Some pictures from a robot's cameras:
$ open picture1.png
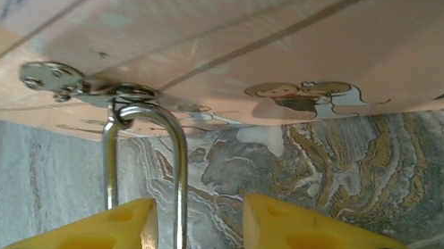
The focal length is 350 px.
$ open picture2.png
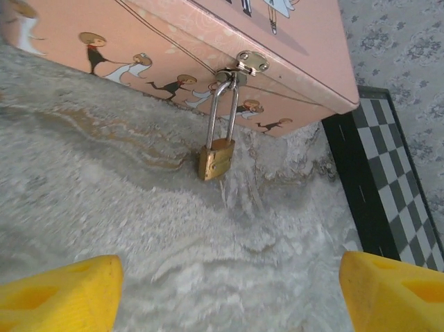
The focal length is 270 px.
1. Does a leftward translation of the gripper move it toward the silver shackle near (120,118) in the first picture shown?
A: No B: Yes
B
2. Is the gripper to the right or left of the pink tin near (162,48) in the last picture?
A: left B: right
B
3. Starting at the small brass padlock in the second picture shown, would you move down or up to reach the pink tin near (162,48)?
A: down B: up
B
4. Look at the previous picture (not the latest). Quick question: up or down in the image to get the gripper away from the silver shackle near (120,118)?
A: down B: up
A
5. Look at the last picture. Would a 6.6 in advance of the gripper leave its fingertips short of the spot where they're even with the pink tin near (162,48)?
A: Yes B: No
B
